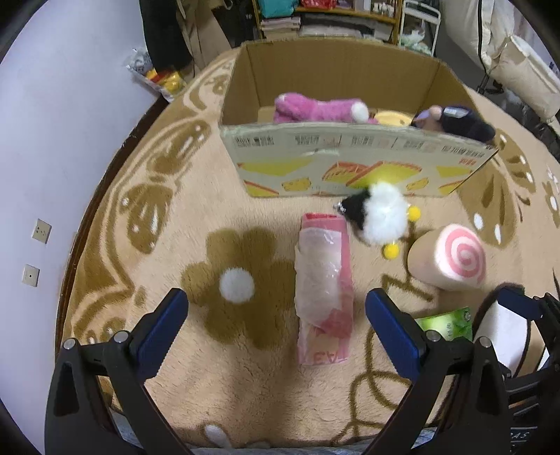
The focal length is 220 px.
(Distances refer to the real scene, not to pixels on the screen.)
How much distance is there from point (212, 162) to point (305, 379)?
0.264 metres

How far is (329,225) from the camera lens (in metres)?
0.194

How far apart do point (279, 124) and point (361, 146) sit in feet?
0.200

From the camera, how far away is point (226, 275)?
0.661ft

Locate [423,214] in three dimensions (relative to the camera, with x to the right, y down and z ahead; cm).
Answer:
(16.7, -1.6, 20.5)

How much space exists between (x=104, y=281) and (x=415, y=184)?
1.312ft

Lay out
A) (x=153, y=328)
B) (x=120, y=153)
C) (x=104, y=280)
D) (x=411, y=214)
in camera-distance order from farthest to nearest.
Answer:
1. (x=120, y=153)
2. (x=104, y=280)
3. (x=411, y=214)
4. (x=153, y=328)

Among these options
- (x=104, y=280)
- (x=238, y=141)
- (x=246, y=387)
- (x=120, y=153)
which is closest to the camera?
(x=238, y=141)

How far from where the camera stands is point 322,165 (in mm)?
164

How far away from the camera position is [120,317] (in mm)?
202

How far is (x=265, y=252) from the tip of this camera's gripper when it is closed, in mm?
81

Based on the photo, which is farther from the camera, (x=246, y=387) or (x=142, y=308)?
(x=142, y=308)

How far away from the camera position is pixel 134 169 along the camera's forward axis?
28.8cm

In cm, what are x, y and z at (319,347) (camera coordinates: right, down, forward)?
(3.5, 9.7, 15.4)

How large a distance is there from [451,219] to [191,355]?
328mm

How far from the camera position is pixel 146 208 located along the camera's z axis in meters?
0.253

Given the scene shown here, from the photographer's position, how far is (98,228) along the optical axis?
0.844ft

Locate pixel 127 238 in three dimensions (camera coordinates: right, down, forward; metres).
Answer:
(-0.202, 0.013, 0.242)

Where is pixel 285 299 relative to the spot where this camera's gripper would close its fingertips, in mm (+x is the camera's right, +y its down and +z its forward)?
(8, 29, 58)

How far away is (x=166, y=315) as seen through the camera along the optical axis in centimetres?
8.2

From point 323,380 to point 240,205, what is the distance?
0.651 ft

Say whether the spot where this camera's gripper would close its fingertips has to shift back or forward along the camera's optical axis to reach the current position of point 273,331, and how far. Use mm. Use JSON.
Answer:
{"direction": "forward", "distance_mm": 46}

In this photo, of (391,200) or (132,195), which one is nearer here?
(391,200)

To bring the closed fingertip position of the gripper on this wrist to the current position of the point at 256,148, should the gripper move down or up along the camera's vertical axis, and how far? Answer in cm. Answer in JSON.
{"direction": "up", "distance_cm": 9.1}

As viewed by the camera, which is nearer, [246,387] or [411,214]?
[246,387]

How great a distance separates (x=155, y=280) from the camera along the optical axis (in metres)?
0.205

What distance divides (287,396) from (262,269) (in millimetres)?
129
